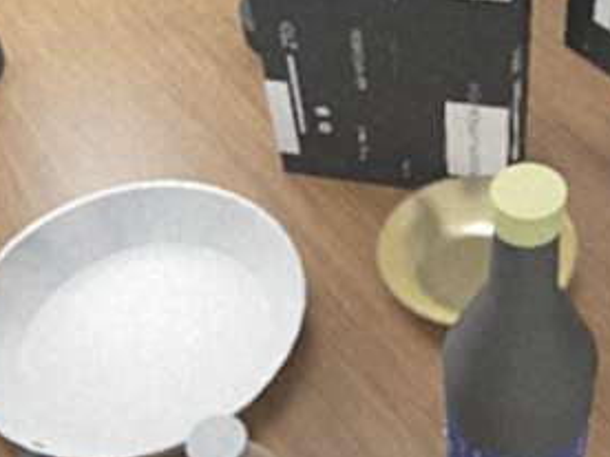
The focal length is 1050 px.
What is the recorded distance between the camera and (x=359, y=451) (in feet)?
2.260

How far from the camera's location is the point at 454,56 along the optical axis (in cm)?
72.4

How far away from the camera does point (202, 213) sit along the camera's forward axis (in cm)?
81.4

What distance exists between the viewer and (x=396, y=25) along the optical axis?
720mm

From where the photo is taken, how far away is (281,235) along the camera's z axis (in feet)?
2.511

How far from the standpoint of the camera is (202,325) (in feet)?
2.531

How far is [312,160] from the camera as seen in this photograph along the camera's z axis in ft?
2.785

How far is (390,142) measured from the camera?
80.6 cm

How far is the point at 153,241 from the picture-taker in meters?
0.831
